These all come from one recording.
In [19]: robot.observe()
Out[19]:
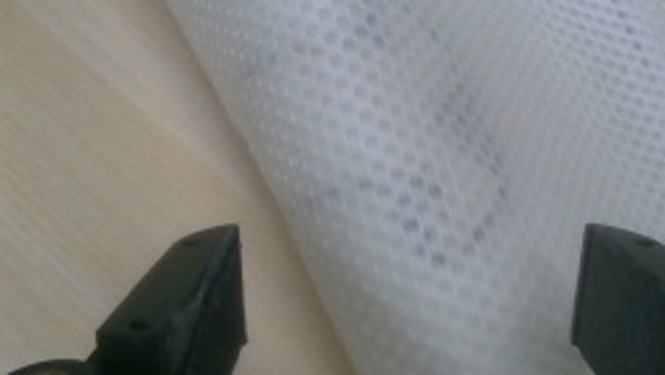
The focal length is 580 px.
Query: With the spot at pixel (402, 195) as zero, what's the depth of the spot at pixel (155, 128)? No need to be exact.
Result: 41 mm
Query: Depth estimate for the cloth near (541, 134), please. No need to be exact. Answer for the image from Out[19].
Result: 131 mm
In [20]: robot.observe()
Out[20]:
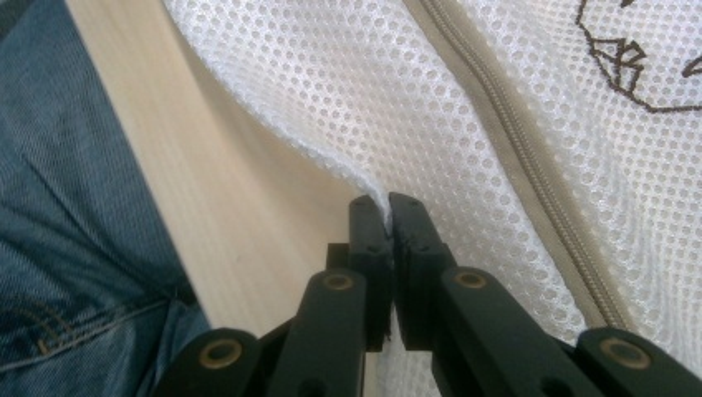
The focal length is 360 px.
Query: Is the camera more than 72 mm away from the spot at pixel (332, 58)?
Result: yes
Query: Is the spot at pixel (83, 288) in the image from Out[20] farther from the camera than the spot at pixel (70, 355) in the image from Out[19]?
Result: yes
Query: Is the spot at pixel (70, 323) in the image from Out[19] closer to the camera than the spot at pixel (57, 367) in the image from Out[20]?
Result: yes
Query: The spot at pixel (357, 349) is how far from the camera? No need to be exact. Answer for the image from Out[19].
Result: 125 mm
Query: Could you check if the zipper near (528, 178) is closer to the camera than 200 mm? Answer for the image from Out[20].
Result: yes
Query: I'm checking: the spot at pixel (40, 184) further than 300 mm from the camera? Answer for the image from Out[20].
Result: no
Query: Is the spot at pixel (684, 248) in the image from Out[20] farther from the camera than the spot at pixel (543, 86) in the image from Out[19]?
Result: no
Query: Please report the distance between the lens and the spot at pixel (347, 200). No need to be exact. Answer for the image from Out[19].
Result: 135 mm
